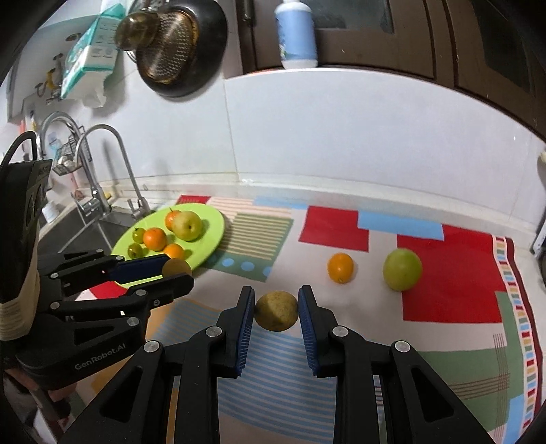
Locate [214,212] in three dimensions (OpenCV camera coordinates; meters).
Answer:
(-0.109, -0.040, 0.362)

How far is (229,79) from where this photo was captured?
28.1cm

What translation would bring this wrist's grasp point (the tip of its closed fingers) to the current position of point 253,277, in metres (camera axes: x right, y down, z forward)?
(-0.030, 0.017, 0.134)

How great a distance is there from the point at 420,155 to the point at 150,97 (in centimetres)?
54.9

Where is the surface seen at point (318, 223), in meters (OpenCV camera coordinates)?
(0.067, -0.019, 0.331)

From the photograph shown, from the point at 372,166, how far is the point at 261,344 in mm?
302

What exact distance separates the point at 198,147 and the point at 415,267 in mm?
428

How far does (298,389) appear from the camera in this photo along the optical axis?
14.9 centimetres

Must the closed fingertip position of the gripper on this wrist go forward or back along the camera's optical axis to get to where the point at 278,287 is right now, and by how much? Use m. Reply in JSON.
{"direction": "forward", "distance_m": 0.117}

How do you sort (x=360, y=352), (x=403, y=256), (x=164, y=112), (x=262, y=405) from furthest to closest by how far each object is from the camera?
(x=164, y=112) > (x=403, y=256) > (x=262, y=405) > (x=360, y=352)

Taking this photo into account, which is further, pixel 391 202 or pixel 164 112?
pixel 164 112

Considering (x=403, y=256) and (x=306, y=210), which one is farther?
(x=306, y=210)

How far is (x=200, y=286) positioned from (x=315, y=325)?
21.2 centimetres

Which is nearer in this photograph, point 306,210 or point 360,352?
point 360,352

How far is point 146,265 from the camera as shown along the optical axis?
0.150 metres

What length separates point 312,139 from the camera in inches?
12.27

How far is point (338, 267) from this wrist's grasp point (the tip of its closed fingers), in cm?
12.6

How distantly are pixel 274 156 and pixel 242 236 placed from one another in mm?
150

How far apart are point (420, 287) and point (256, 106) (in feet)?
1.196

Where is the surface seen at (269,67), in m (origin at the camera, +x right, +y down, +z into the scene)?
(-0.012, -0.316, 0.303)

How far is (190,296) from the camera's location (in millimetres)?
242

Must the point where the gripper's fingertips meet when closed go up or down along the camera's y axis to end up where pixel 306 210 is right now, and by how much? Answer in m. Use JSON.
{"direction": "up", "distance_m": 0.078}

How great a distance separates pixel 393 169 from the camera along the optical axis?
0.956 feet

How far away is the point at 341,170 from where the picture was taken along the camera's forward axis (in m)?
0.328

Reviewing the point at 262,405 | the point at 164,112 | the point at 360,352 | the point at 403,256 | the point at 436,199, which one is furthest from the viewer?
the point at 164,112

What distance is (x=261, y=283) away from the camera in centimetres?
25.4

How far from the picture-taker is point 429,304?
19.5cm
